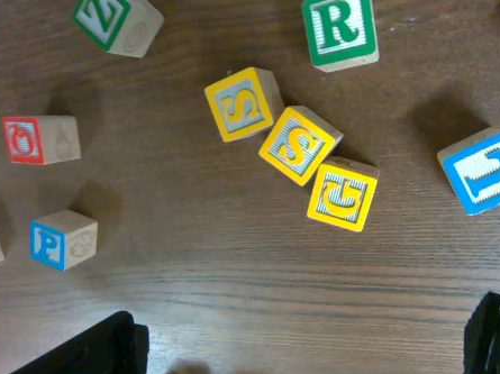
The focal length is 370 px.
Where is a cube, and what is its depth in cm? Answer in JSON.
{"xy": [243, 96], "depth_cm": 18.7}
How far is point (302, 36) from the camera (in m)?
0.202
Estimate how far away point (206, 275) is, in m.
0.261
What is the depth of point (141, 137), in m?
0.247
